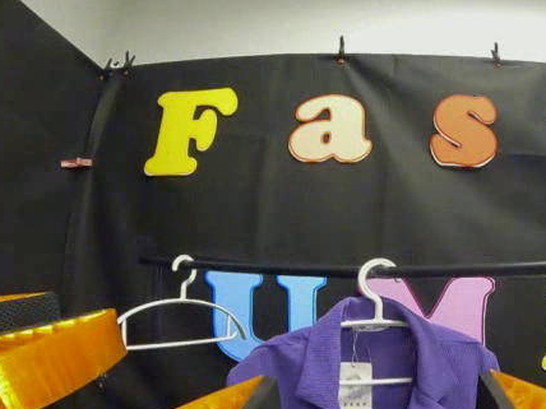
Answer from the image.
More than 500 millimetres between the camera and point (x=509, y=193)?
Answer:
yes
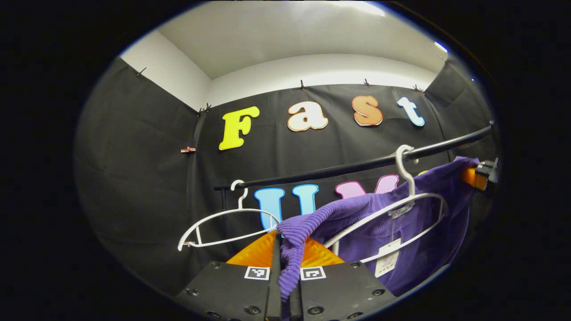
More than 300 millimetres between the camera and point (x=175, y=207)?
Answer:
yes
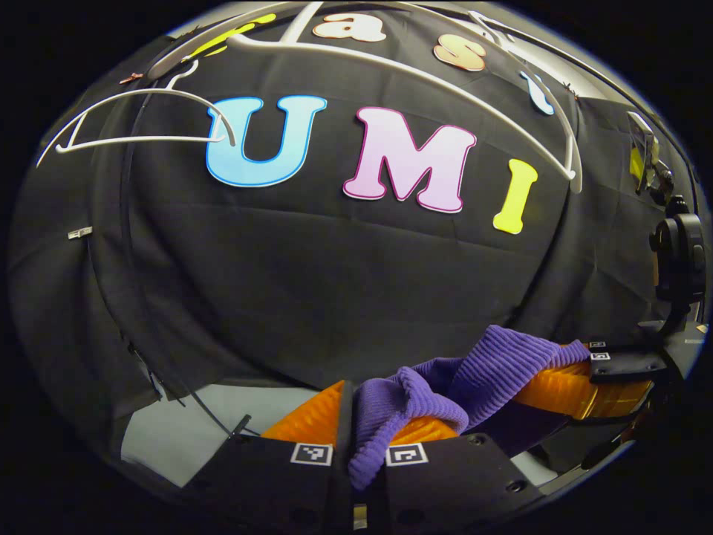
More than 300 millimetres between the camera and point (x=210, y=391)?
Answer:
yes
